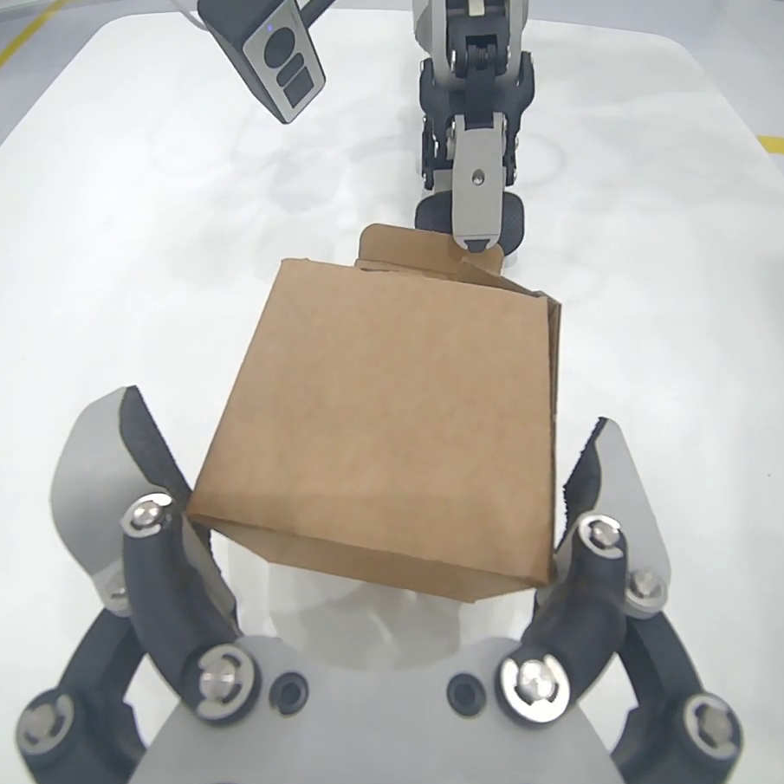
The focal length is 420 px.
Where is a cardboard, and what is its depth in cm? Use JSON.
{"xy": [383, 441], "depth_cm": 9.8}
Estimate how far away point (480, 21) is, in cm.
16.6
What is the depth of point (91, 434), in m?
0.092
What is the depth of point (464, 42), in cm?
16.6
